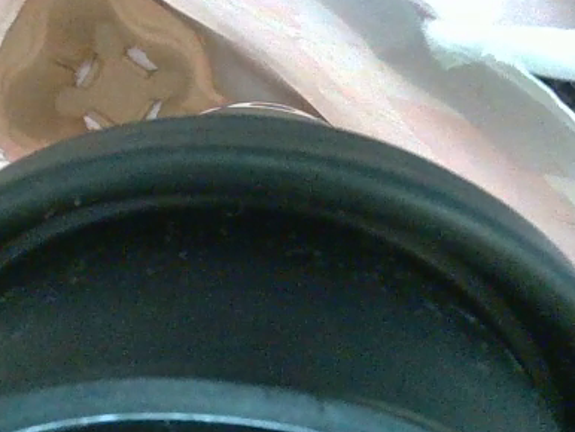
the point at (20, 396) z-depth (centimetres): 4.6
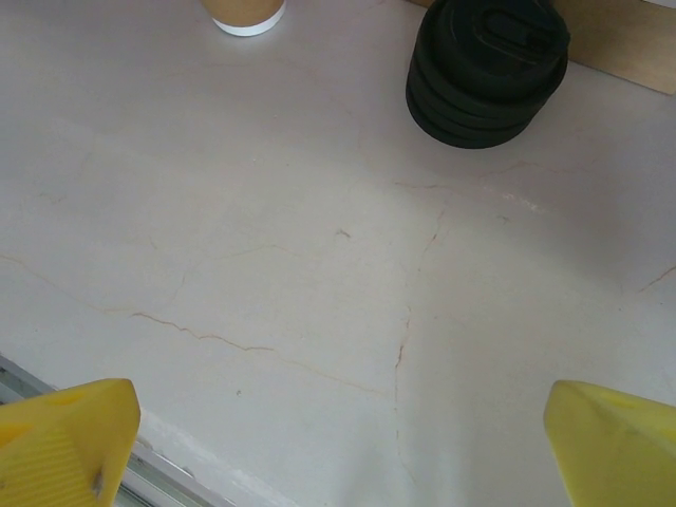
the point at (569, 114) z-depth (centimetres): 27.4
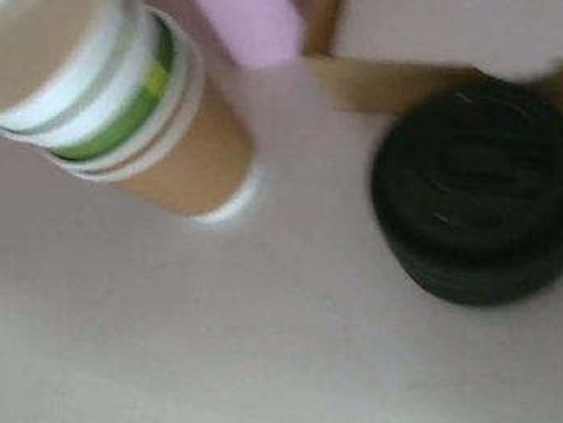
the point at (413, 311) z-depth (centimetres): 30.4
